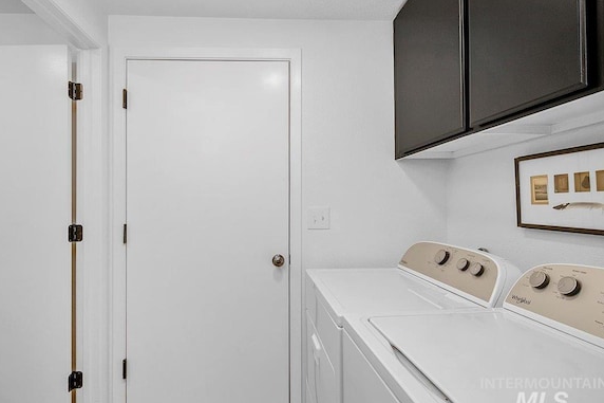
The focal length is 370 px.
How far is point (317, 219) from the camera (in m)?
2.098
